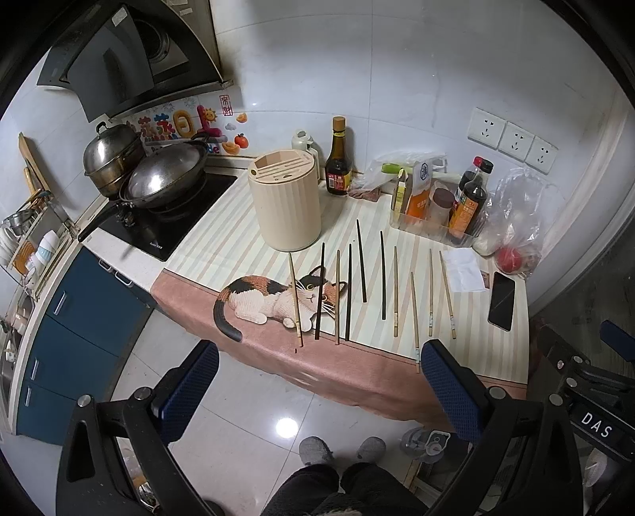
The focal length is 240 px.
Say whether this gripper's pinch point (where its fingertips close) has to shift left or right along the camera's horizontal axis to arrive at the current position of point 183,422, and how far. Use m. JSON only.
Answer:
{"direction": "left", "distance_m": 0.052}

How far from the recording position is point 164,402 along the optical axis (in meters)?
0.063

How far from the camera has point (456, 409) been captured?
2.80 inches

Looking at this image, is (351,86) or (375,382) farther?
(351,86)

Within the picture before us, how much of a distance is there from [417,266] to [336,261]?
0.648ft

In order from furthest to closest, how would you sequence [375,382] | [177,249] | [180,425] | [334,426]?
[334,426]
[177,249]
[375,382]
[180,425]

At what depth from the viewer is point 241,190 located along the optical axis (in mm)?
745

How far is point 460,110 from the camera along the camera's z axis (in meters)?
0.412

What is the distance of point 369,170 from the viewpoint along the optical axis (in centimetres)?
66.2

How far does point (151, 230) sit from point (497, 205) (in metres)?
0.997

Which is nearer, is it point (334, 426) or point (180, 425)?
point (180, 425)

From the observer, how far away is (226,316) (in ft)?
1.634

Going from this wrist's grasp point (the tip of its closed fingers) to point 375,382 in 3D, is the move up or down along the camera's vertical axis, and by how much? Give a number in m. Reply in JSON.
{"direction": "down", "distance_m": 0.174}

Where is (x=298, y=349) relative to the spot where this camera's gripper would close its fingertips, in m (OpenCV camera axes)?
(-0.039, 0.119, 0.324)

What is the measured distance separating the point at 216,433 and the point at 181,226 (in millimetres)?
1009

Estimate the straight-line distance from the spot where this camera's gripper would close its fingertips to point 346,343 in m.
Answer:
0.347

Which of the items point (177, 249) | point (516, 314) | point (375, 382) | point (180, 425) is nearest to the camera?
point (180, 425)

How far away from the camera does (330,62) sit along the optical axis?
433 millimetres

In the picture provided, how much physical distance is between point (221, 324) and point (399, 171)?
54.5 centimetres

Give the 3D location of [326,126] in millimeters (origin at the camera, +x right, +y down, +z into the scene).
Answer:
(20, -406, 601)

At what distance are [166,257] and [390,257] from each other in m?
0.608

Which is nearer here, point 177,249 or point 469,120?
point 469,120

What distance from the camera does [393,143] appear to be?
57.1 centimetres

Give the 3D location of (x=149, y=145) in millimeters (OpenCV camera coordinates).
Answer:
(-847, -625, 876)

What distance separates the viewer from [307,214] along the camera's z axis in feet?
1.680

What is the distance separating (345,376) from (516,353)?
0.411 metres

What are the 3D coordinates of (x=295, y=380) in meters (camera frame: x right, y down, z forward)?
(-0.058, 0.268, 0.544)
